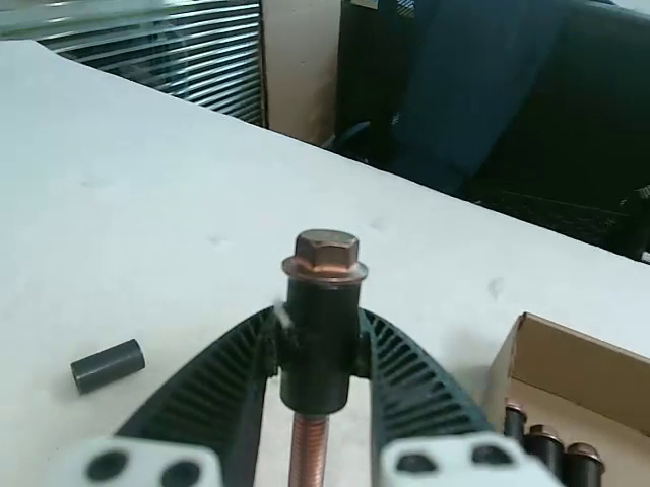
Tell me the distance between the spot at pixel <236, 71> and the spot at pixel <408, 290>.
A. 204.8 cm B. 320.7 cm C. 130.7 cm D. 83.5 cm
D.
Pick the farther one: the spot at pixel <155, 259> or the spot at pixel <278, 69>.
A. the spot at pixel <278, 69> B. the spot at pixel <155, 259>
A.
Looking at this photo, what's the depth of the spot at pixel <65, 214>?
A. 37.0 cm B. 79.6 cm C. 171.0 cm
A.
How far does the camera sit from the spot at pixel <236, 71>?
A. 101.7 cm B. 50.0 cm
A.
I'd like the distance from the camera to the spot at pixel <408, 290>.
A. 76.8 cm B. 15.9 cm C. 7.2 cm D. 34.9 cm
D.
